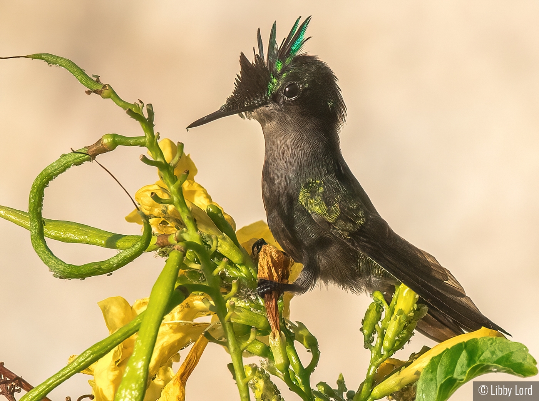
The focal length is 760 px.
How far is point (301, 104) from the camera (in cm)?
16.0
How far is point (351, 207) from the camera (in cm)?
15.4
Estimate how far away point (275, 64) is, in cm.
15.5
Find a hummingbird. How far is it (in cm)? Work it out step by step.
Location: (330, 192)
Edge pixels: (241, 54), (435, 340)
Span in pixels = √((435 - 241)² + (340 - 54)²) = 346 px
True span ≈ 7.1 cm
Depth = focal length × true span / span in pixels = 760 × 7.1 / 346 = 15.6 cm
